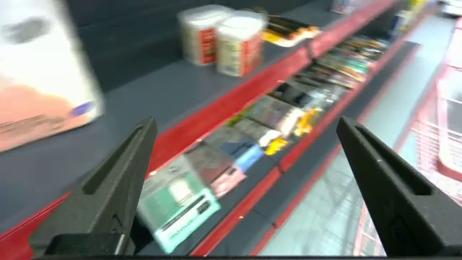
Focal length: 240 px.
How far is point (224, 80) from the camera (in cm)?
38.2
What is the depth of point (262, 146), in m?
0.809
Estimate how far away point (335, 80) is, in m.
1.118
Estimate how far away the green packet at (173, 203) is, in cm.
59.2
